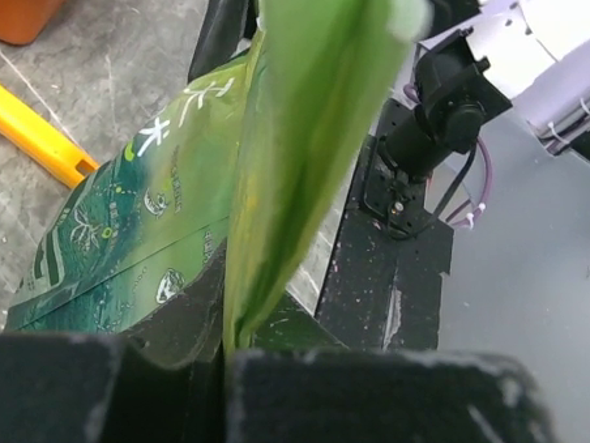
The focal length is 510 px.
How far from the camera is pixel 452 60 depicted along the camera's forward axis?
0.466 metres

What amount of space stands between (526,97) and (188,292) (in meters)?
0.811

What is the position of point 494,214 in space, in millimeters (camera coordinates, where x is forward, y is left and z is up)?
(620, -236, 8)

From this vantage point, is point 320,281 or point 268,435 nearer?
point 268,435

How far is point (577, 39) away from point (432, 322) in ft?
0.869

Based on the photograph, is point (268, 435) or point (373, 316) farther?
point (373, 316)

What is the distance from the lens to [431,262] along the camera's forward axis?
0.516m

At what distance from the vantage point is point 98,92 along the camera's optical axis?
0.424 m

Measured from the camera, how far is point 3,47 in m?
0.398

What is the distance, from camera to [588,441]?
0.495 metres

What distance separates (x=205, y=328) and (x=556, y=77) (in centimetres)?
81.4

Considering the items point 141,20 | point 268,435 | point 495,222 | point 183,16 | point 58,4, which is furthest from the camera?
point 495,222

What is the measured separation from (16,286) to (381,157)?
0.379 m

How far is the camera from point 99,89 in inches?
16.80

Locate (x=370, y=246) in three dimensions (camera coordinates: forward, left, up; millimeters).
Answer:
(486, -69, -23)

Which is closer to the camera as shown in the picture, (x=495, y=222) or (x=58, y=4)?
(x=58, y=4)

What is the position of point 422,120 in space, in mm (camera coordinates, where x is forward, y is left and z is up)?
(514, -127, 101)

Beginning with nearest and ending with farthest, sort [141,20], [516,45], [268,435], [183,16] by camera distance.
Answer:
[268,435] → [516,45] → [141,20] → [183,16]

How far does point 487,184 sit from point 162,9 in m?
0.439

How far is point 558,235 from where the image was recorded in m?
0.666

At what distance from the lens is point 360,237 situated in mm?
487

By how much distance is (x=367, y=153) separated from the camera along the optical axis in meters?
0.560

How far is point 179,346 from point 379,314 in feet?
1.266
